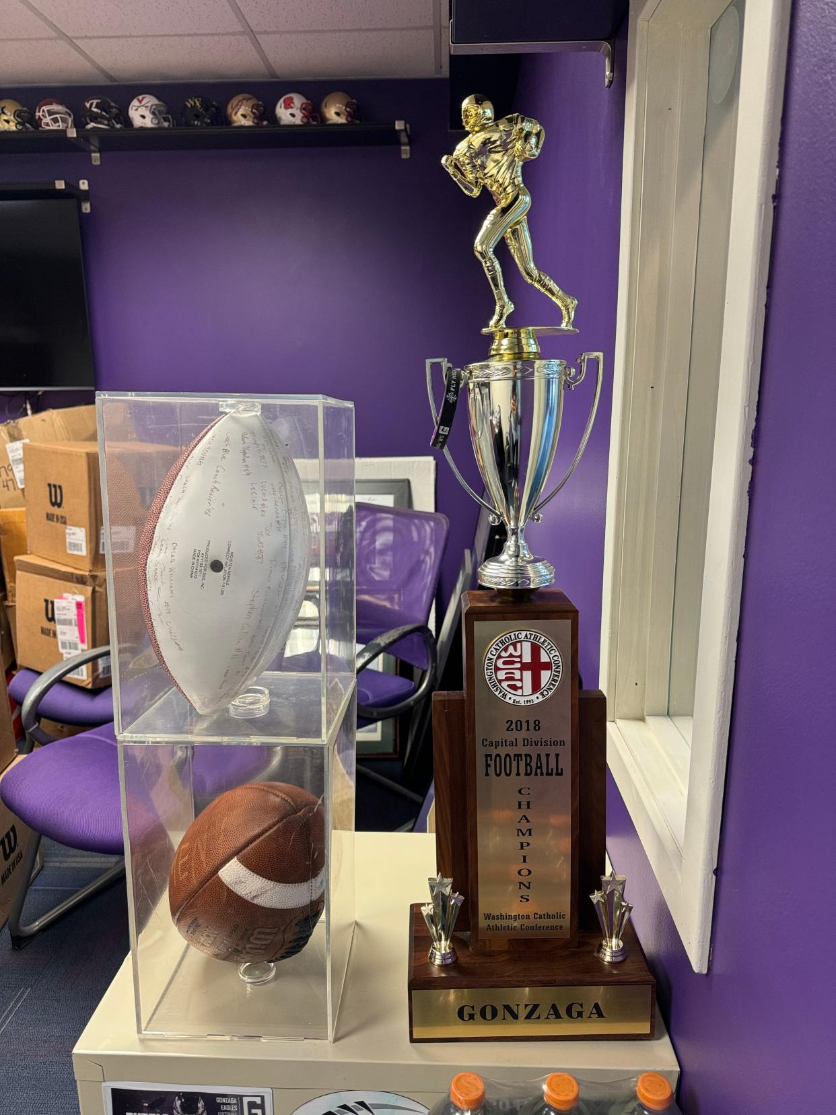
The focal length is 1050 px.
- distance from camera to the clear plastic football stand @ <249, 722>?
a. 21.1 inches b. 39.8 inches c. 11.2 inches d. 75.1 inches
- b
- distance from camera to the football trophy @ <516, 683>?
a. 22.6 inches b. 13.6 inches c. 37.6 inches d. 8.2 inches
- c
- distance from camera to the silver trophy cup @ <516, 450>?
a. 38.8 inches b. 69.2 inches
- a
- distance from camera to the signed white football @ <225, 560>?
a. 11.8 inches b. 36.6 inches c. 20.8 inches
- b
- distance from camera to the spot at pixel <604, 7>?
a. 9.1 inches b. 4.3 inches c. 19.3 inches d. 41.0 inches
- d
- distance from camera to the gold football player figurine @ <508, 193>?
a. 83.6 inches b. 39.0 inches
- b
